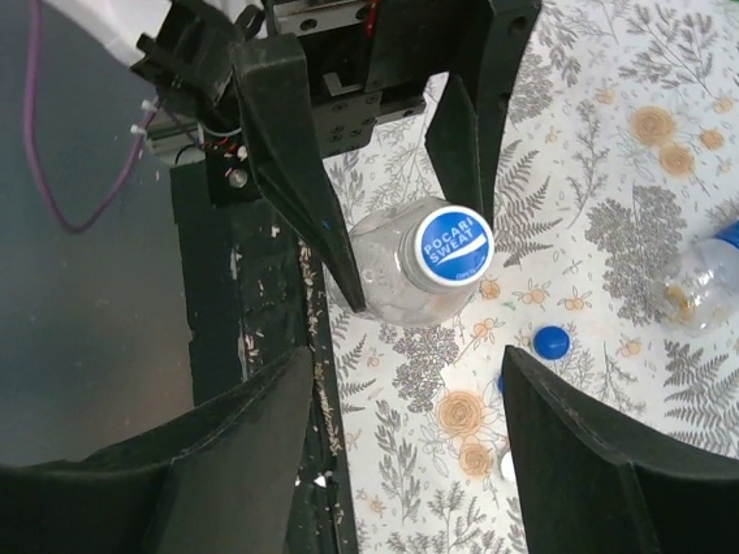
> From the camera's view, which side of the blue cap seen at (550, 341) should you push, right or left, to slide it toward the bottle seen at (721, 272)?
left
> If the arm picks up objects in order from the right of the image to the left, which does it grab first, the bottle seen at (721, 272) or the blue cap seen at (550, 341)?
the bottle
